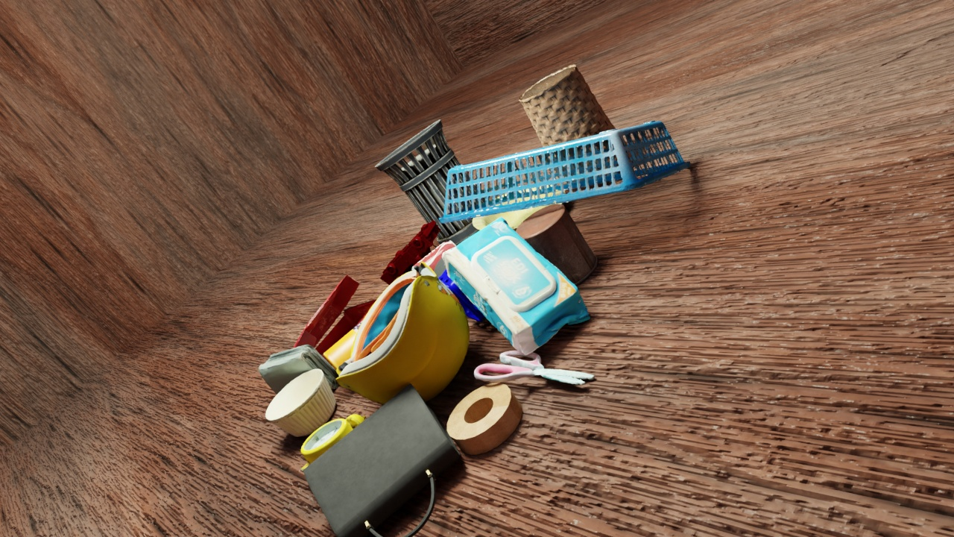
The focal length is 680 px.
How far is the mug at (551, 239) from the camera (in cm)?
105.7
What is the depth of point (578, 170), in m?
1.087
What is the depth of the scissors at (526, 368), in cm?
87.1
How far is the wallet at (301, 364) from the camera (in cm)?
122.9
